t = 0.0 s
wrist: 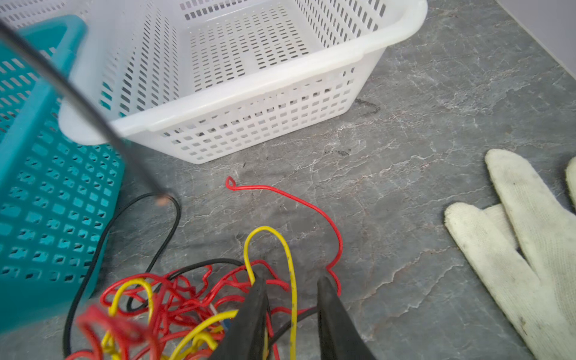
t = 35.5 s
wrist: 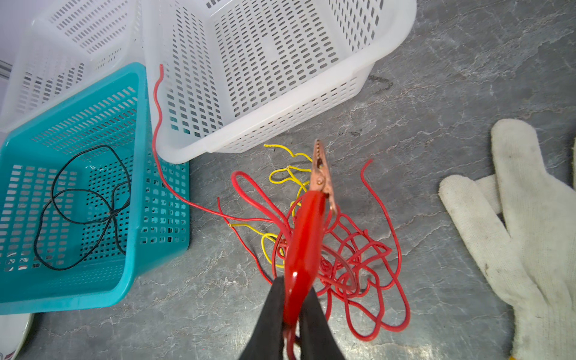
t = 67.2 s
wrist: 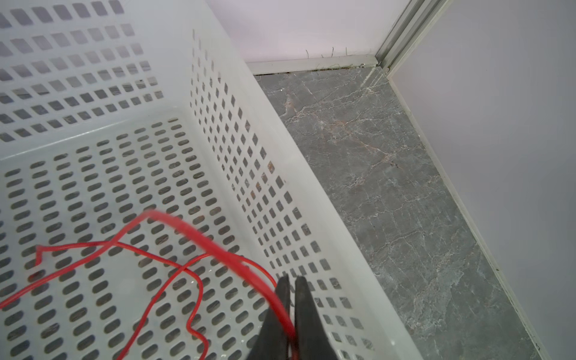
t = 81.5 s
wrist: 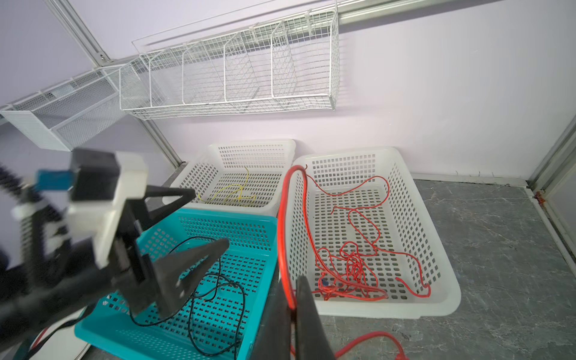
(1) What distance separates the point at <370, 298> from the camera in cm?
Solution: 37.5 cm
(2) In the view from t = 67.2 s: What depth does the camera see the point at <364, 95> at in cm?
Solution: 30.4 cm
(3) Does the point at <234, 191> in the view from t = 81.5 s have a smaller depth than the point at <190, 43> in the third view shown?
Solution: no
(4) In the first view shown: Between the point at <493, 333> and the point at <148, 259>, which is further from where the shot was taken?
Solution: the point at <148, 259>
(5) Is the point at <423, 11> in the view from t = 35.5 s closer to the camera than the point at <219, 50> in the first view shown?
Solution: yes
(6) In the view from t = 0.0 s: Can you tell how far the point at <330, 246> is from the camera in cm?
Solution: 17.7 cm
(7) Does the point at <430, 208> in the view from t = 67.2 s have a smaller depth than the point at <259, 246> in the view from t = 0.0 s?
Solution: no
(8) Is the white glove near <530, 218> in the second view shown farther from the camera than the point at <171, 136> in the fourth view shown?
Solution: no
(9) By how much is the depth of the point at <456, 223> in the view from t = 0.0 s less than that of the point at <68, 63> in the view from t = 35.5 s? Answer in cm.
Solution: 30.6 cm
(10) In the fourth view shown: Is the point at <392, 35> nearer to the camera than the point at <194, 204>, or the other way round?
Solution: the point at <392, 35>
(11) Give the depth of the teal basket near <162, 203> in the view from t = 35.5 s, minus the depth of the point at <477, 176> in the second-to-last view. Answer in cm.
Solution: -4.7 cm
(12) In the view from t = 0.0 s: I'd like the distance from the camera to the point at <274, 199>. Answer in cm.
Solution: 20.3 cm
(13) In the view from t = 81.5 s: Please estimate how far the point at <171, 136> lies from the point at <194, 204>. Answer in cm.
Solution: 45.1 cm
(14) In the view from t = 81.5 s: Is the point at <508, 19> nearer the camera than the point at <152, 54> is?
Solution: yes
